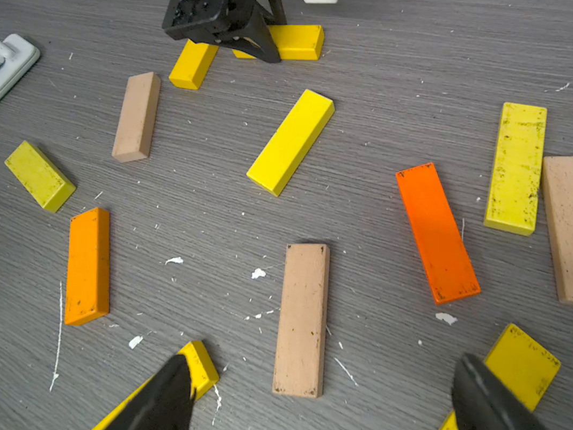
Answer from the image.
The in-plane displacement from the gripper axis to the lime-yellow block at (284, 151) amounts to 0.040 meters to the left and 0.036 meters down.
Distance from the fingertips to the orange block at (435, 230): 0.163 meters.
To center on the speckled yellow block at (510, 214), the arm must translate right.
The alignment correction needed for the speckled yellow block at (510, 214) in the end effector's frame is 0.116 meters to the right and 0.044 meters down.
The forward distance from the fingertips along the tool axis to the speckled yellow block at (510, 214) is 0.135 meters.
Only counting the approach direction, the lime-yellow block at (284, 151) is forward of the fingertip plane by 0.207 meters.
